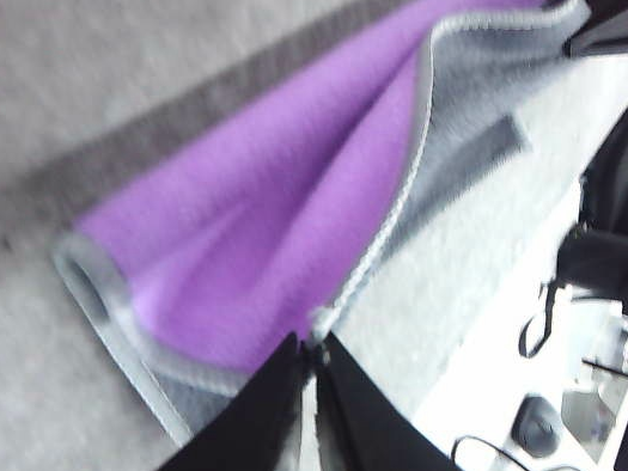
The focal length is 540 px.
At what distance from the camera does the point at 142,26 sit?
0.138 m

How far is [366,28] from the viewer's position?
209 millimetres

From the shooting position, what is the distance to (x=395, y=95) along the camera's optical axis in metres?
0.182

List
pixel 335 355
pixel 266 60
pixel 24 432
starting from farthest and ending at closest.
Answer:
1. pixel 266 60
2. pixel 24 432
3. pixel 335 355

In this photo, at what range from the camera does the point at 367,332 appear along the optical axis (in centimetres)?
27.8

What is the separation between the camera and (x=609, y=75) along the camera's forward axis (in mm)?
527

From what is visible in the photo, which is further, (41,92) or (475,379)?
(475,379)

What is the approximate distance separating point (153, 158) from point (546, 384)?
607 millimetres

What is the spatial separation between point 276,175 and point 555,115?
338 mm

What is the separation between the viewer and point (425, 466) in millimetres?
76

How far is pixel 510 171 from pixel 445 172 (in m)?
0.116

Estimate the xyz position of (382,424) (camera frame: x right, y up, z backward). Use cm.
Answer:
(1.1, -3.0, -8.6)

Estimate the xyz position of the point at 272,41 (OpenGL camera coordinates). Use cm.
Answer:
(-1.3, 6.2, -17.3)

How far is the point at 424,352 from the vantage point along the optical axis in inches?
13.46

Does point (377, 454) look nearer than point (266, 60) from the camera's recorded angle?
Yes

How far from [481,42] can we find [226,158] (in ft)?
0.444

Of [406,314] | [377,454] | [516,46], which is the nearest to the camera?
[377,454]

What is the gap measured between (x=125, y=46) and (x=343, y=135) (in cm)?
7.7

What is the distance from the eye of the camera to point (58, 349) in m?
0.143

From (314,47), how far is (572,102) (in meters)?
0.343

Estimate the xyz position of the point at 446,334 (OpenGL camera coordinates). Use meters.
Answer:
(0.088, -0.065, -0.364)

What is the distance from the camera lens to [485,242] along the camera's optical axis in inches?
14.80

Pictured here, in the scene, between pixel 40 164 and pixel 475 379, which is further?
pixel 475 379
